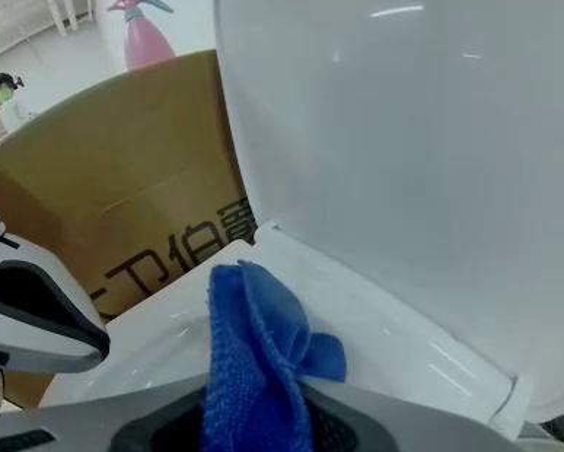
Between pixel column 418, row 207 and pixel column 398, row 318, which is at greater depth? pixel column 398, row 318
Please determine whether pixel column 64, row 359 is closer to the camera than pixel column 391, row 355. Yes.
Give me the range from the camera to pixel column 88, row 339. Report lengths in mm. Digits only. 95
